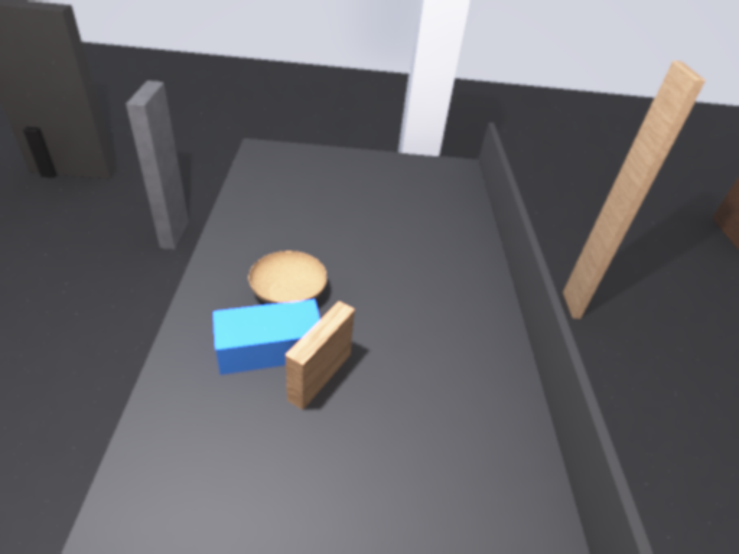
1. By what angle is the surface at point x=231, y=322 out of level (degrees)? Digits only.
0
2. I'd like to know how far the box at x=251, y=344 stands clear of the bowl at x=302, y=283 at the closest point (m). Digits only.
0.029
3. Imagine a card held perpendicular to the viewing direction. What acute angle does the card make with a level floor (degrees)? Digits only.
48
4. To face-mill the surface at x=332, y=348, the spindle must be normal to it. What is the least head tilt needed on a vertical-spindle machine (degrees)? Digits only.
90
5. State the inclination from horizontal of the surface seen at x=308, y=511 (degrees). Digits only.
0
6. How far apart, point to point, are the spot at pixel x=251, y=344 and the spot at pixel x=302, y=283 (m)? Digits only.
0.309
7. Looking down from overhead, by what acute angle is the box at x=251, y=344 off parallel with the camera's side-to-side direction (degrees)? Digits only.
15
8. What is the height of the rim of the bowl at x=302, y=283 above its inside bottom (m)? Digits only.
0.055
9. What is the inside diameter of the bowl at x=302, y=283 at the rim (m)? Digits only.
0.190
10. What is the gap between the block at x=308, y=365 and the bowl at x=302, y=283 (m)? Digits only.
0.122
